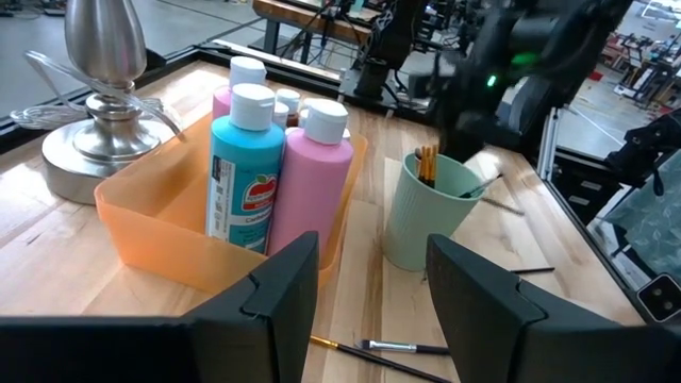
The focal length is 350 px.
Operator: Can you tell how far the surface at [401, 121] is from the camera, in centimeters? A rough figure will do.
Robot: 74
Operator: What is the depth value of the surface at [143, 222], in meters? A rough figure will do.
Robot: 0.25
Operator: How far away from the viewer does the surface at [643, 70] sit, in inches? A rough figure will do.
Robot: 142
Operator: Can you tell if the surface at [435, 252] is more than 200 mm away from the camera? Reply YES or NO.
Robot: NO
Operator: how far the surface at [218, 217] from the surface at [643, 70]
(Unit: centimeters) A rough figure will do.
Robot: 486
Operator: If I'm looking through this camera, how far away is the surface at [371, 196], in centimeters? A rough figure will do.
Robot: 47
